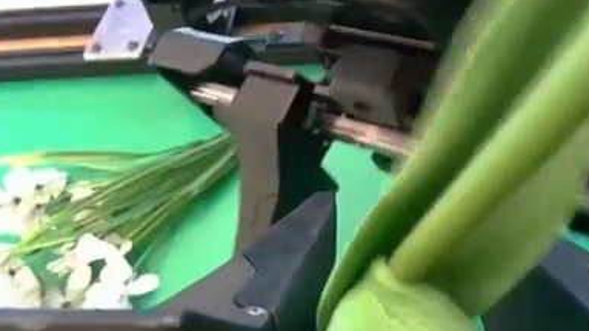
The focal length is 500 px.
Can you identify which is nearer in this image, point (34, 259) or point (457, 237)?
point (457, 237)

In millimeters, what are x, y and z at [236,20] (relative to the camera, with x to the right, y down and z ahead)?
(-48, -122, 421)

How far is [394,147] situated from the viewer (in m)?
0.160

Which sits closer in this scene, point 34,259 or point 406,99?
point 406,99

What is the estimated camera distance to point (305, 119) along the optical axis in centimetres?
16.8

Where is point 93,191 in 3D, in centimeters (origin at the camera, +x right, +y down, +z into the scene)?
(-11.9, 1.5, 31.6)

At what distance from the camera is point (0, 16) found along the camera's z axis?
0.506 meters

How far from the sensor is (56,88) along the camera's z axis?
0.441 metres

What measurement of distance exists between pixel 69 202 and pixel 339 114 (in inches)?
8.37

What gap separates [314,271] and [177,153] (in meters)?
0.267

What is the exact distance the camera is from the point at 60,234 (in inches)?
12.31

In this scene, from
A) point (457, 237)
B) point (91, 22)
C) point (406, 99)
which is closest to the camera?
point (457, 237)

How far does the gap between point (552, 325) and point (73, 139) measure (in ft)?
1.288

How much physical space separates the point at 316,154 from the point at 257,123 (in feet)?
0.084

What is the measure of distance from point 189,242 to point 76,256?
6.4 cm

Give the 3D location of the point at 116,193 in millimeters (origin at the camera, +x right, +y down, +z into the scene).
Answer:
(-106, 16, 317)

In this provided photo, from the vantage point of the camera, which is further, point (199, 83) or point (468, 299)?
point (199, 83)

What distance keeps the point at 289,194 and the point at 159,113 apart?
26.1 centimetres

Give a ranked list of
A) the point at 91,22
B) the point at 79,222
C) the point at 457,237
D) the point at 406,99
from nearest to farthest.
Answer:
the point at 457,237
the point at 406,99
the point at 79,222
the point at 91,22

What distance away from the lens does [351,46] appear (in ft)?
0.508

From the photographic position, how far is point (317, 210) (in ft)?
0.314

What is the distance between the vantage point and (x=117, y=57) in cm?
42.2

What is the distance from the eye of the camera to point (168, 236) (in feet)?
1.086
